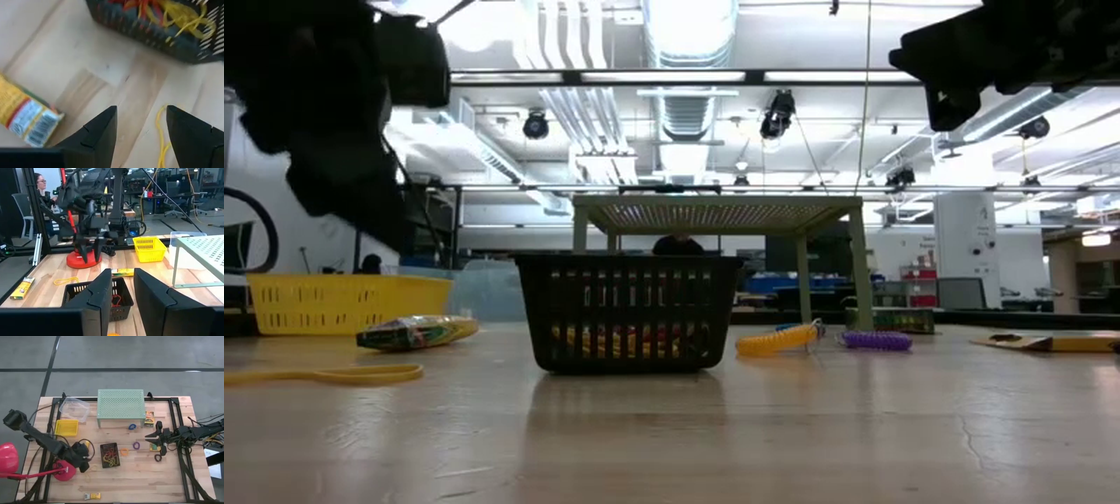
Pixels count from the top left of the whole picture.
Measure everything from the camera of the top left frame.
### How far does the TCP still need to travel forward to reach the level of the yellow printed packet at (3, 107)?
2.0 cm along the approach axis.

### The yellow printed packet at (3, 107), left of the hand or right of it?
Going by the photo, left.

